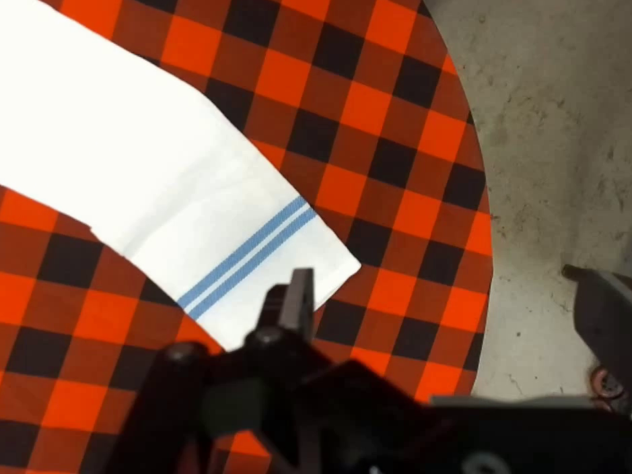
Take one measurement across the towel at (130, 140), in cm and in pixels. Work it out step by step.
Real span ≈ 14.0 cm
Edge pixels: (79, 220), (173, 76)
Span in pixels = √((173 - 79)² + (220 - 76)²) = 172 px
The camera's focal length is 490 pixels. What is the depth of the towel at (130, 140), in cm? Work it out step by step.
Distance from the camera = focal length × real span / span in pixels = 490 × 14.0 / 172 = 39.9 cm
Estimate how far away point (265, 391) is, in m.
0.112
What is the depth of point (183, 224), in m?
0.413
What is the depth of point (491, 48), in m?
1.213
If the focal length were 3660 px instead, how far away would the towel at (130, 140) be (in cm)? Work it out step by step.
Distance from the camera = focal length × real span / span in pixels = 3660 × 14.0 / 172 = 297.9 cm
